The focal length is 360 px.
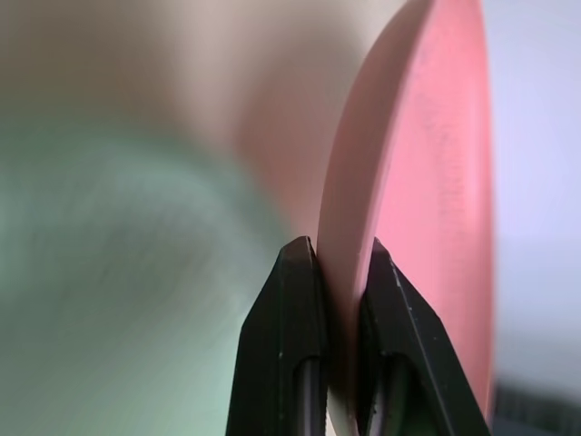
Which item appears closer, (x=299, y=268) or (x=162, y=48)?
(x=299, y=268)

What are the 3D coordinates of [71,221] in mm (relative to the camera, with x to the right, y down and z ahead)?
(-63, 1, 104)

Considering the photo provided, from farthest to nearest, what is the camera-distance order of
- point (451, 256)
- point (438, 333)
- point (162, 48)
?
point (451, 256) > point (162, 48) > point (438, 333)

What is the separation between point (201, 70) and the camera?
0.147 meters

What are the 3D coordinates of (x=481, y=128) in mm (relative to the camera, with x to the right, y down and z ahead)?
(117, -53, 214)

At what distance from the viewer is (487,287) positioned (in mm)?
235

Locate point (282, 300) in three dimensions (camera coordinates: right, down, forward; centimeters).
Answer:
(-0.1, 1.5, 6.6)

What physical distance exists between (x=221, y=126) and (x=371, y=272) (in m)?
0.107

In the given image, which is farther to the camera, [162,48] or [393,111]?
[162,48]

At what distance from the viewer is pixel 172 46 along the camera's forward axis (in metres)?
0.137

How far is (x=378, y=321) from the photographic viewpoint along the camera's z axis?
61 mm

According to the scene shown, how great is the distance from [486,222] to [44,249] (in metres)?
0.238

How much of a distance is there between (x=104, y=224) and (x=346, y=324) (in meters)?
0.084

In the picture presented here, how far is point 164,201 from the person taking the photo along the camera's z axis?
0.428ft

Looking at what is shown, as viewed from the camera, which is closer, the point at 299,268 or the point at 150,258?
the point at 299,268

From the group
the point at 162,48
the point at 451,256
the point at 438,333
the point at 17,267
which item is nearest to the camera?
the point at 438,333

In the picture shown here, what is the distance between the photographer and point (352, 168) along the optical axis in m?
0.070

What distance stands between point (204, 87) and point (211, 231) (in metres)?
0.060

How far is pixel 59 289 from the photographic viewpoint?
4.02 inches

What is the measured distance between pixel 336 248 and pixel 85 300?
0.082m

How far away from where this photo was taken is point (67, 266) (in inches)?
4.09

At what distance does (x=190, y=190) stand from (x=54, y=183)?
48 millimetres

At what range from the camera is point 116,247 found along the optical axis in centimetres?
11.6
